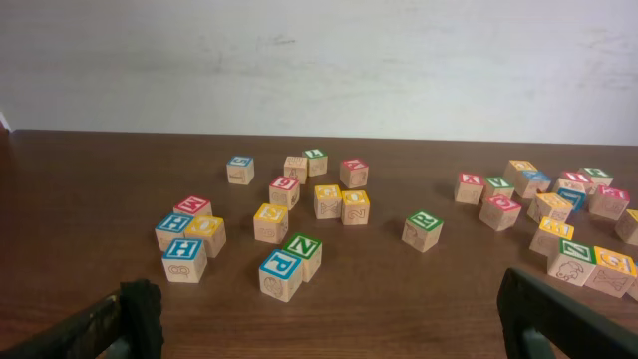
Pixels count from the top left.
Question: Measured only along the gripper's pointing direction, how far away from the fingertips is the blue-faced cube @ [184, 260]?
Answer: approx. 15.9 cm

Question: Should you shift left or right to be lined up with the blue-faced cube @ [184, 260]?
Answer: left

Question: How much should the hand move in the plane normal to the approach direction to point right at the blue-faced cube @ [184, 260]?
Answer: 12.1 cm to the left / 12.1 cm down

